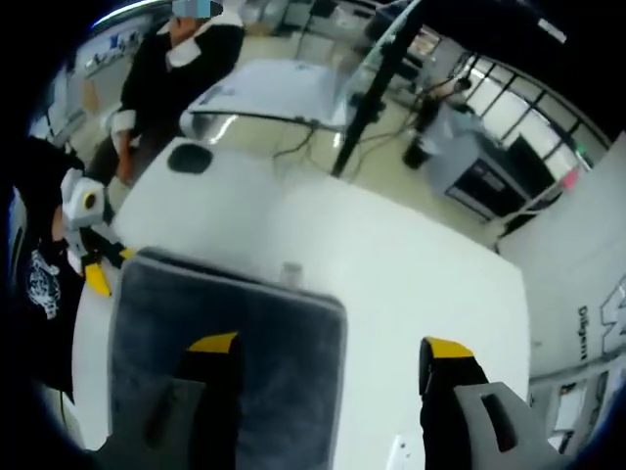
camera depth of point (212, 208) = 0.291 meters
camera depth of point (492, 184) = 1.444 meters
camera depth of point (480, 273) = 0.430 meters
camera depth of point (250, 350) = 0.215 meters
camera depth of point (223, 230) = 0.282 meters
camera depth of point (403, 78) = 2.818 meters
